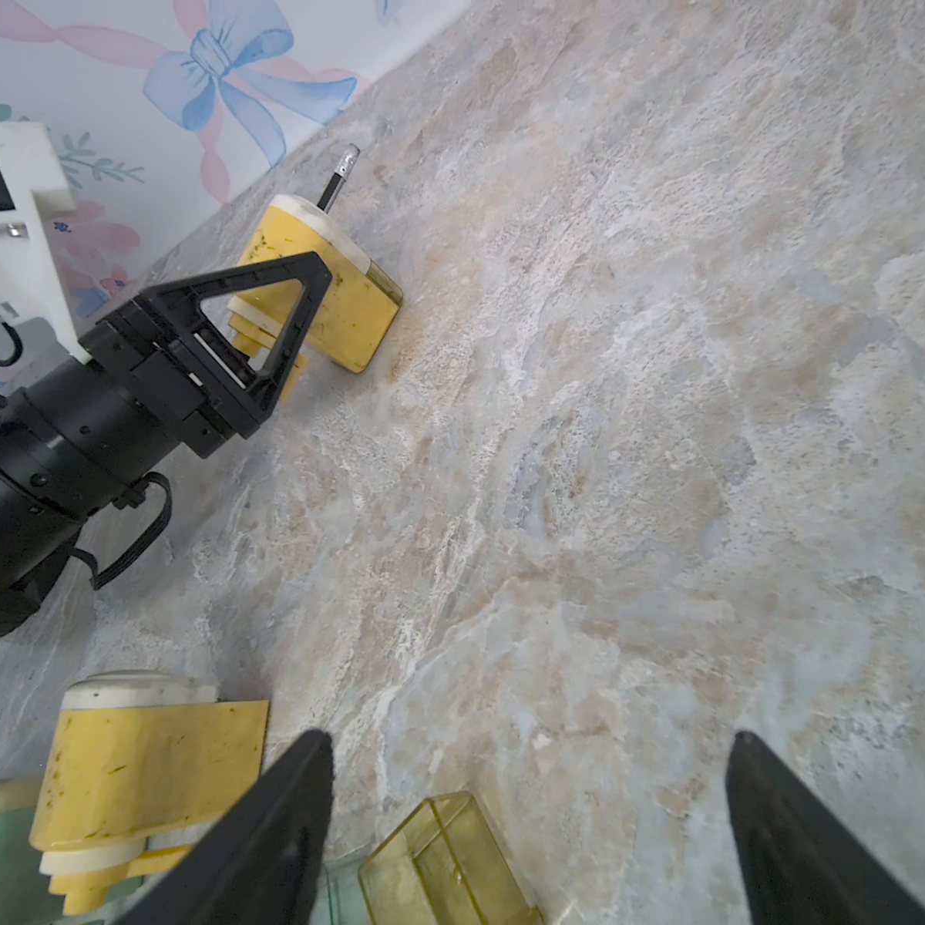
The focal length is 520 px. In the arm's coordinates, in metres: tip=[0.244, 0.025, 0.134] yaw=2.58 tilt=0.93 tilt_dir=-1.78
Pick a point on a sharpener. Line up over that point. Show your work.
Sharpener: at (343, 313)
Where the gripper would land: (677, 725)
Error right in the image ≈ -0.171 m
Error up in the image ≈ 0.207 m
Image right, in the arm's axes = (cos(yaw), sin(yaw)) = (cos(2.58), sin(2.58)) = (-0.846, 0.533)
Image up, in the arm's axes = (-sin(yaw), cos(yaw)) = (-0.533, -0.846)
Move = error right × image right + error up × image up = -0.171 × (-0.846, 0.533) + 0.207 × (-0.533, -0.846) = (0.034, -0.266) m
New position = tip + move = (0.244, 0.025) + (0.034, -0.266) = (0.278, -0.241) m
Distance to move = √(0.034² + (-0.266)²) = 0.268 m
Lined up to begin with (within 0.02 m)? 0.268 ≥ 0.02, so no
